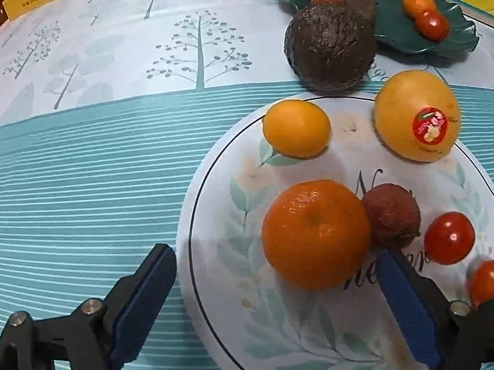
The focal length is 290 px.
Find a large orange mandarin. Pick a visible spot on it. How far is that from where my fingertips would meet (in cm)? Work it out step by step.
Where the fingertips would meet: pixel (272, 246), depth: about 13.1 cm
Large orange mandarin: pixel (317, 227), depth: about 10.5 cm
Ahead = object depth - fingertip depth = 10.5 - 13.1 = -2.6 cm
Right of the fingertips: about 1.7 cm
Down from the fingertips: about -1.4 cm
Total distance = sqrt(ahead^2 + right^2 + down^2) = sqrt((-2.6)^2 + 1.7^2 + (-1.4)^2) = 3.4 cm
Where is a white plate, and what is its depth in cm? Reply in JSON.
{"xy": [325, 358], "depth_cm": 10.8}
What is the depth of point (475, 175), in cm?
16.4
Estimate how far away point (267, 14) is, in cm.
25.9
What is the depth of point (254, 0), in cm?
27.9
